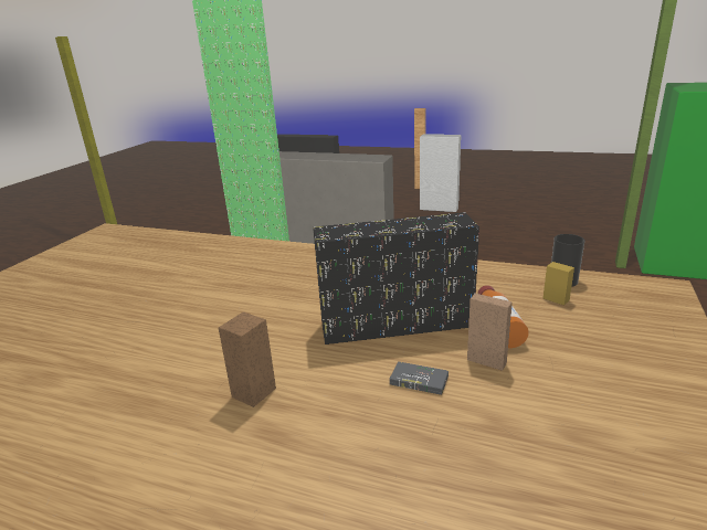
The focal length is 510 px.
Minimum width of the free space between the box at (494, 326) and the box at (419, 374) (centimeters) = 5 centimetres
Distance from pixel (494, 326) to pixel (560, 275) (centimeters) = 24 centimetres
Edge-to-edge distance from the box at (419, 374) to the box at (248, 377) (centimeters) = 16 centimetres
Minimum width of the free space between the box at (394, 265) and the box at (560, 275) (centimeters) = 15 centimetres
